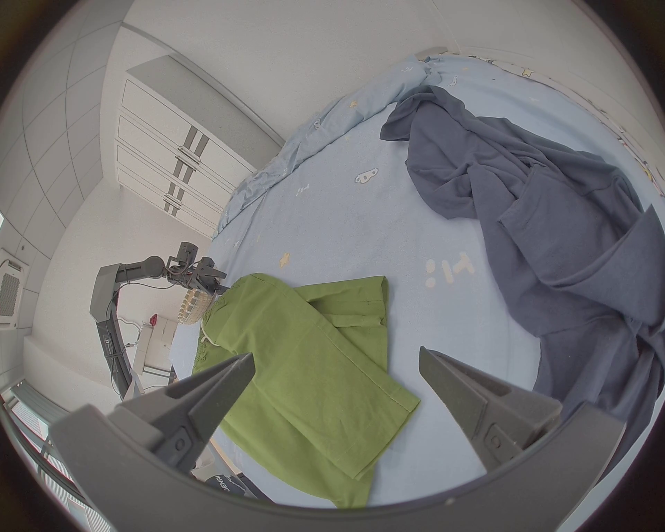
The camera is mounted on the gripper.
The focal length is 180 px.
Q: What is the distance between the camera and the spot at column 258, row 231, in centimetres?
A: Approx. 56.8 centimetres.
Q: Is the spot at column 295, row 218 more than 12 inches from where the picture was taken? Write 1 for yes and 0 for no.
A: 1
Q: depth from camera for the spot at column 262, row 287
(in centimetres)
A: Approx. 30.8 centimetres.
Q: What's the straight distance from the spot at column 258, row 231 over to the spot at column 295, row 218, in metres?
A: Approx. 0.210 metres.
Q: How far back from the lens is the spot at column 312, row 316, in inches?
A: Approx. 8.9 inches.
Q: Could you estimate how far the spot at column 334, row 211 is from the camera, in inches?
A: Approx. 13.3 inches.
